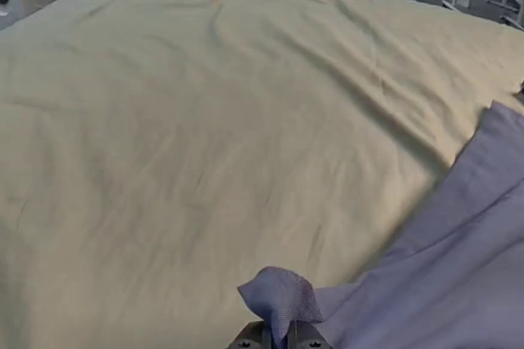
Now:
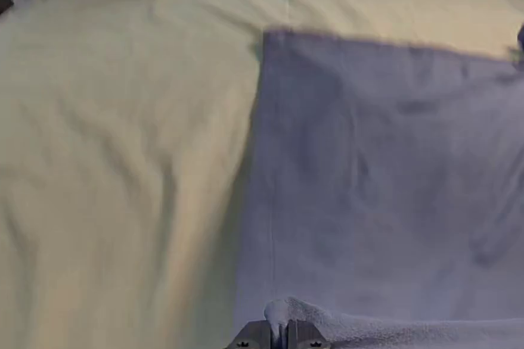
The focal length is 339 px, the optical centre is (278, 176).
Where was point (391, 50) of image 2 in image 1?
[494, 127]
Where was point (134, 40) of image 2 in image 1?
[183, 63]
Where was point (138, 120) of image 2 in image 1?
[172, 190]
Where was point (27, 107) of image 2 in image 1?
[40, 133]
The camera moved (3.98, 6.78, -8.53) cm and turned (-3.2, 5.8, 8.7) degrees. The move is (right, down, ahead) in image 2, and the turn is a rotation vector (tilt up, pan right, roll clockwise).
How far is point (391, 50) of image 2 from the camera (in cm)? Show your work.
Same point in image 1: (494, 127)
Lens distortion: too large to triangulate
Estimated depth: about 43.8 cm
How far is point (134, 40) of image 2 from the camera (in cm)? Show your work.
Same point in image 1: (183, 63)
Lens distortion: too large to triangulate
Estimated depth: about 47.0 cm
